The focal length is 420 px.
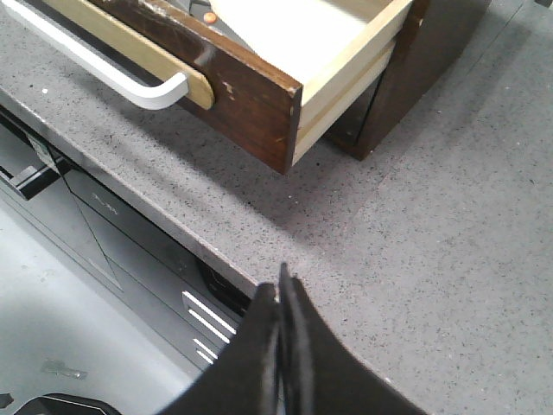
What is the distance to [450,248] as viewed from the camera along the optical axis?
0.39 metres

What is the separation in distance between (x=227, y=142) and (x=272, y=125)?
0.18m

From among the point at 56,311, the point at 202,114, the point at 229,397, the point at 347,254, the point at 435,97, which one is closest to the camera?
the point at 229,397

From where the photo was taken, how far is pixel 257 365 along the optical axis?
7.4cm

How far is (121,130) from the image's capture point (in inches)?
17.15

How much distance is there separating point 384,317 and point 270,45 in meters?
0.24

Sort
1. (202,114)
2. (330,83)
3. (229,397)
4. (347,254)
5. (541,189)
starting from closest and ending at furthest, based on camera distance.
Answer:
(229,397)
(330,83)
(202,114)
(347,254)
(541,189)

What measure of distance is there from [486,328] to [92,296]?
3.570 ft

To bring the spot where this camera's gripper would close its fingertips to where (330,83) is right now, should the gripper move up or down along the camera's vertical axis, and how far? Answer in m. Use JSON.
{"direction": "up", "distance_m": 0.102}

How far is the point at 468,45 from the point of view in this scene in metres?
0.57

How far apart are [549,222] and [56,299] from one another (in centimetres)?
117.6

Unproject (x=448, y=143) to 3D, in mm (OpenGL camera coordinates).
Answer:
(190, 58, -466)

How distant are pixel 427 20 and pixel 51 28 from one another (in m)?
0.26

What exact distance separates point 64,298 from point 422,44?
1.16m

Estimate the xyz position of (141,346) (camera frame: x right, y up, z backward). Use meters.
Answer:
(-0.349, -0.391, -1.127)

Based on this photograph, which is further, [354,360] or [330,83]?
[330,83]

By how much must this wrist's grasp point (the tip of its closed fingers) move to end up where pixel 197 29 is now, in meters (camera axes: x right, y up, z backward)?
(-0.048, 0.130, -0.134)

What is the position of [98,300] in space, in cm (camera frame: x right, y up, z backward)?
(-48.3, -28.4, -118.4)

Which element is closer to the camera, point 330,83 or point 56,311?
point 330,83

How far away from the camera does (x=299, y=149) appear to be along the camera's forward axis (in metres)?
0.29

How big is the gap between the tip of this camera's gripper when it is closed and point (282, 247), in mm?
263

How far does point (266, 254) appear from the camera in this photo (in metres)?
0.38

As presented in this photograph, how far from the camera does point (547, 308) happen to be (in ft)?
1.21

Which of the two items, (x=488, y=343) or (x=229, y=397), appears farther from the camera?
(x=488, y=343)

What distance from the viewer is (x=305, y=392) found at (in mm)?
67

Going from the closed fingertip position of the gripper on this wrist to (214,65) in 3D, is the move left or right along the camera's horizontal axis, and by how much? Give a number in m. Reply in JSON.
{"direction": "left", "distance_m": 0.039}

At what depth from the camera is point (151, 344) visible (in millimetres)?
1133
